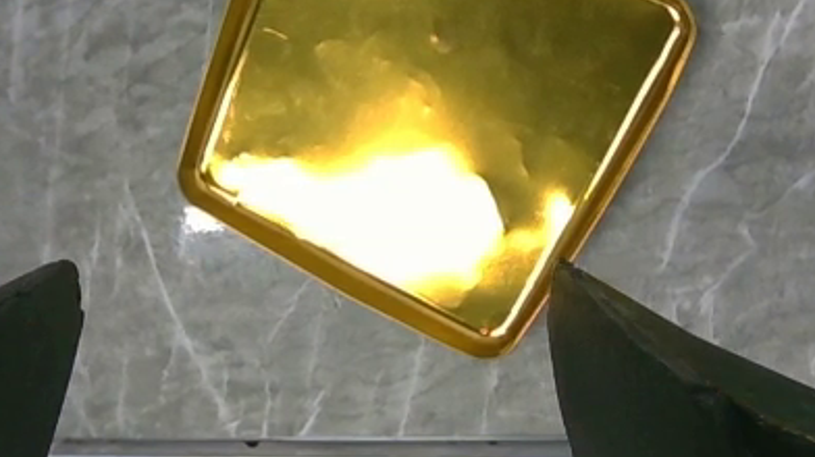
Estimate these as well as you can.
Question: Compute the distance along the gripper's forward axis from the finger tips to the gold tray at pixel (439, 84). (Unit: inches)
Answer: About 6.8 inches along the axis.

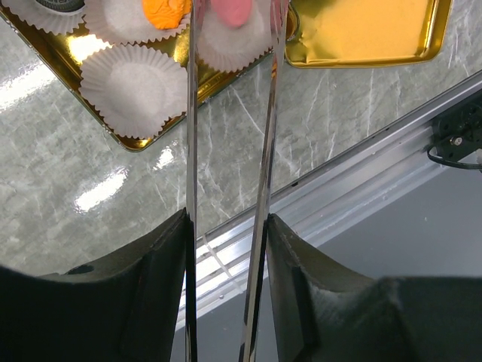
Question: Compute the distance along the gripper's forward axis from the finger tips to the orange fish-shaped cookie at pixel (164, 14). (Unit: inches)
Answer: About 6.4 inches along the axis.

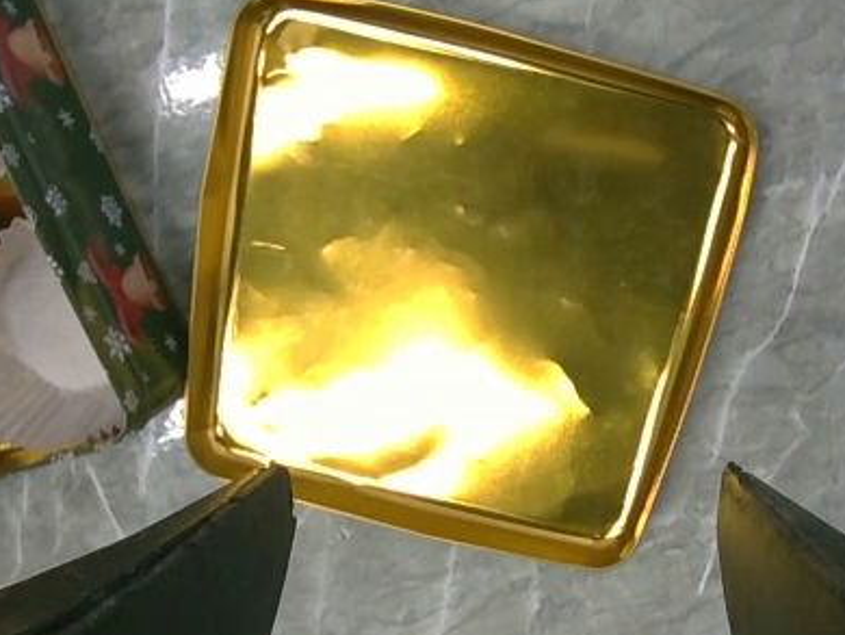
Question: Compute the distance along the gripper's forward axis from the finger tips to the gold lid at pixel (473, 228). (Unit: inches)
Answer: About 6.0 inches along the axis.

